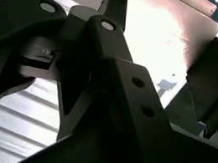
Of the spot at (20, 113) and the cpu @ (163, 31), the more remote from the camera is the spot at (20, 113).
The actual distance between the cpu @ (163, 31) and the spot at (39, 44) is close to 6.1 cm.
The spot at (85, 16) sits 11.7 cm from the camera.
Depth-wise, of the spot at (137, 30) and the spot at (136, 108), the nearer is the spot at (136, 108).
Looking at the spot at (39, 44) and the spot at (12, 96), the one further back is the spot at (12, 96).
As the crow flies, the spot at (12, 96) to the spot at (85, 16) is 35.9 cm.
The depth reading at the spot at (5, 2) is 9.9 cm.
